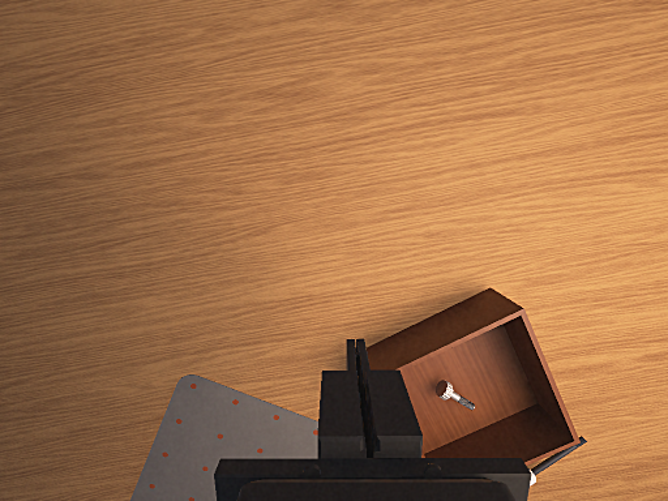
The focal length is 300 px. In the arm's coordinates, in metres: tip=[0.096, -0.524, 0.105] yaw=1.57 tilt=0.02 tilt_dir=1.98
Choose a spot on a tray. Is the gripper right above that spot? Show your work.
Tray: at (480, 377)
Where the gripper would land: (345, 297)
Gap right in the image ≈ 0.115 m
Gap up in the image ≈ -0.073 m
Image right, in the arm's axes = (cos(yaw), sin(yaw)) = (cos(1.57), sin(1.57)) = (0.001, 1.000)
Image up, in the arm's axes = (-sin(yaw), cos(yaw)) = (-1.000, 0.001)
Move = gap right * image right + gap up * image up = 0.115 * (0.001, 1.000) + (-0.073) * (-1.000, 0.001) = (0.073, 0.115) m
Goal = tip + move = (0.096, -0.524) + (0.073, 0.115) = (0.169, -0.409) m
Distance to move = sqrt(0.073^2 + 0.115^2) = 0.136 m
Lined up (within 0.02 m)? 0.136 >= 0.02, so no
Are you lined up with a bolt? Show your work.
Bolt: at (446, 392)
Where the gripper would land: (345, 297)
Gap right in the image ≈ 0.081 m
Gap up in the image ≈ -0.075 m
Image right, in the arm's axes = (cos(yaw), sin(yaw)) = (cos(1.57), sin(1.57)) = (0.001, 1.000)
Image up, in the arm's axes = (-sin(yaw), cos(yaw)) = (-1.000, 0.001)
Move = gap right * image right + gap up * image up = 0.081 * (0.001, 1.000) + (-0.075) * (-1.000, 0.001) = (0.075, 0.081) m
Goal = tip + move = (0.096, -0.524) + (0.075, 0.081) = (0.171, -0.443) m
Distance to move = sqrt(0.075^2 + 0.081^2) = 0.110 m
Lined up (within 0.02 m)? 0.110 >= 0.02, so no
